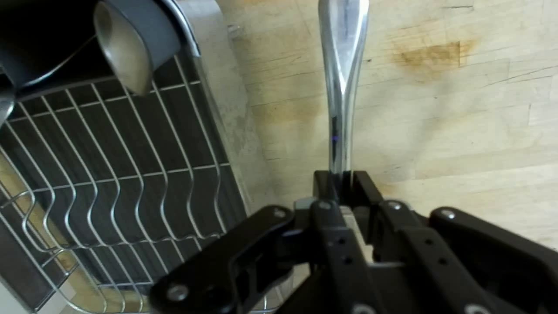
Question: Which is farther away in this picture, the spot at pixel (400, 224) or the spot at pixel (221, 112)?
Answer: spot at pixel (221, 112)

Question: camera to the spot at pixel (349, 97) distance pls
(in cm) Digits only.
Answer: 15.3

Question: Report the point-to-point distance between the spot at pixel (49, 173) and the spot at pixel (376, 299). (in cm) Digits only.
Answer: 40.9

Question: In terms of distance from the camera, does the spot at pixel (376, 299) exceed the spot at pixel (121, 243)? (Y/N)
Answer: N

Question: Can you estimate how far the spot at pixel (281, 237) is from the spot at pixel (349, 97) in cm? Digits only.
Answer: 7.7

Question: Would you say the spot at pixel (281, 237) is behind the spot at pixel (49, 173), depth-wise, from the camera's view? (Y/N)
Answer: N

